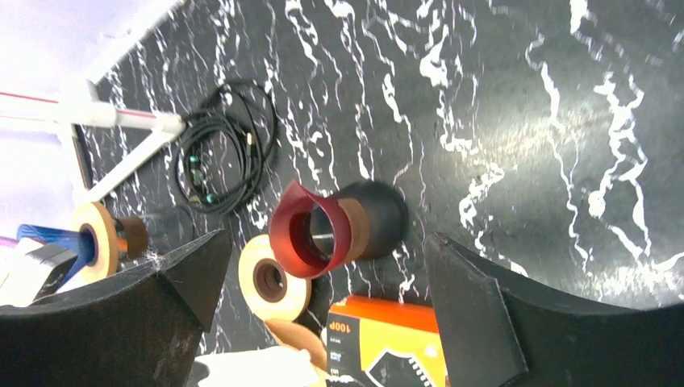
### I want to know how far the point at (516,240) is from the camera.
approx. 12.9 in

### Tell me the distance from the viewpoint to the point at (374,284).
approx. 16.1 in

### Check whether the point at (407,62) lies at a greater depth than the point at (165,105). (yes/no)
no

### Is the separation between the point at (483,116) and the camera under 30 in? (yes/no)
yes

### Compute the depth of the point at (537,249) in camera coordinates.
approx. 12.5 in

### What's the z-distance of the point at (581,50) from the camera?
approx. 11.5 in

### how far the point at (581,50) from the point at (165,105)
approx. 23.6 in

